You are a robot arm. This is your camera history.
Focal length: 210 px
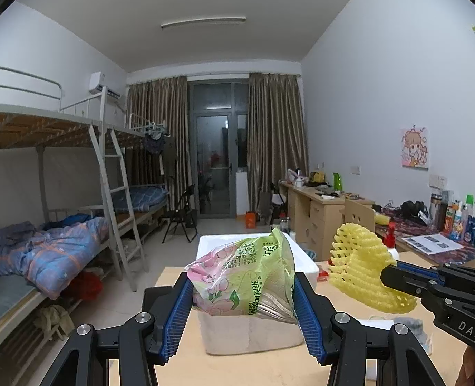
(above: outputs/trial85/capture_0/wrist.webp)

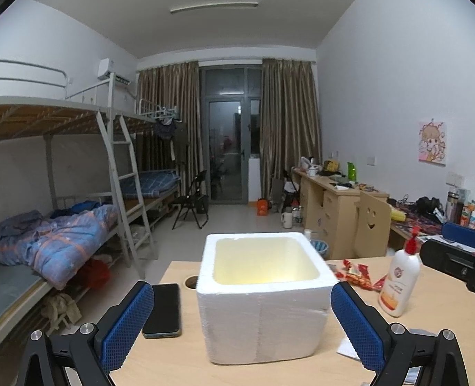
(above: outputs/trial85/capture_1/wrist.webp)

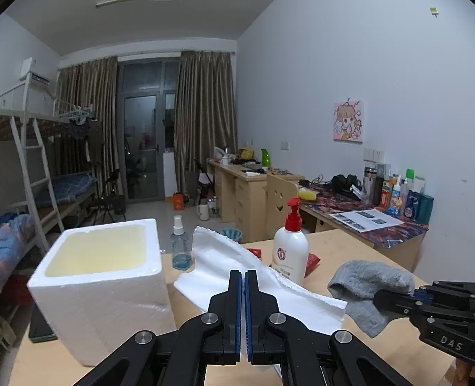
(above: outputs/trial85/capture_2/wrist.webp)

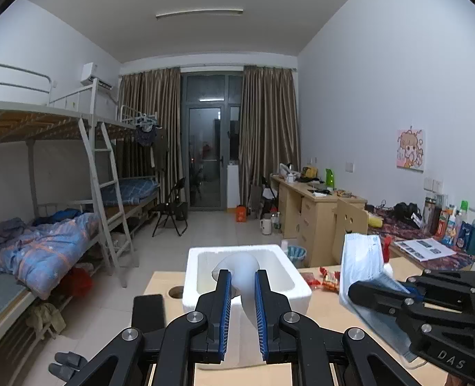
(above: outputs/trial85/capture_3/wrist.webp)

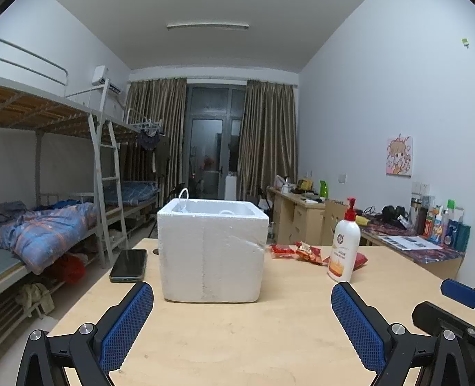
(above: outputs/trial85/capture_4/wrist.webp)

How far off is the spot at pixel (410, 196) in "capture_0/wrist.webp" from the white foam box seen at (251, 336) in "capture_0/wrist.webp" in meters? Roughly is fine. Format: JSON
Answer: {"result_m": 1.6}
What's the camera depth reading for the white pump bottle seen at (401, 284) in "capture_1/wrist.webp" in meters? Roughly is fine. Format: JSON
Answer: {"result_m": 0.3}
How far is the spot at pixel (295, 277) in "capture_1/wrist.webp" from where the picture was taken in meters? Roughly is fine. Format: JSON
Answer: {"result_m": 0.3}
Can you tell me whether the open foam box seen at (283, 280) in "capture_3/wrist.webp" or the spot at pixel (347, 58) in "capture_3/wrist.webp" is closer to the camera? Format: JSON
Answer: {"result": "open foam box seen at (283, 280) in \"capture_3/wrist.webp\""}
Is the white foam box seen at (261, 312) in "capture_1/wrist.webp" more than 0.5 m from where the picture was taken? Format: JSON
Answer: {"result": false}
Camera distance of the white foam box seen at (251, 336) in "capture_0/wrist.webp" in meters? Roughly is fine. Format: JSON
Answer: {"result_m": 0.3}
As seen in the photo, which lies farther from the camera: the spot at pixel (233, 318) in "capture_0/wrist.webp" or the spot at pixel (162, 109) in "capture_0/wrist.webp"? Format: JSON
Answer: {"result": "spot at pixel (162, 109) in \"capture_0/wrist.webp\""}
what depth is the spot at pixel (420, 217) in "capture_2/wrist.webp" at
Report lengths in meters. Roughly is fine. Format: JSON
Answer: {"result_m": 0.8}
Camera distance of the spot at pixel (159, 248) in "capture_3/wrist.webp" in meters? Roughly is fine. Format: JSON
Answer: {"result_m": 2.4}
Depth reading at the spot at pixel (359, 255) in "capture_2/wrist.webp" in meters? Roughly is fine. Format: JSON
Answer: {"result_m": 0.5}
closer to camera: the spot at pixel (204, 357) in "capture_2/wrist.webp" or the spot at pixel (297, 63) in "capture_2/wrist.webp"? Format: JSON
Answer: {"result": "spot at pixel (204, 357) in \"capture_2/wrist.webp\""}
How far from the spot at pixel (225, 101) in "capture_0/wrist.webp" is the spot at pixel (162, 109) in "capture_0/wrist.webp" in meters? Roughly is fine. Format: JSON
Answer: {"result_m": 1.2}
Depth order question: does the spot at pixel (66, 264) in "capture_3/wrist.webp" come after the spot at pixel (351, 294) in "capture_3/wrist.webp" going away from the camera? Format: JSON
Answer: {"result": true}
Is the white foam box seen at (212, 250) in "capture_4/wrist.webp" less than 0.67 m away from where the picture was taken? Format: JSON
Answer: {"result": true}
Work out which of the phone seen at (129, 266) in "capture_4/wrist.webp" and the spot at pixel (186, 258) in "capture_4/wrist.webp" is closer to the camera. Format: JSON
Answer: {"result": "spot at pixel (186, 258) in \"capture_4/wrist.webp\""}
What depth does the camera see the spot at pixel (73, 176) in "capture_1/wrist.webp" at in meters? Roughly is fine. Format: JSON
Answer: {"result_m": 2.1}
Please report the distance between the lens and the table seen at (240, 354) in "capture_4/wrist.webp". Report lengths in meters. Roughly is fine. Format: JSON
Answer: {"result_m": 0.2}
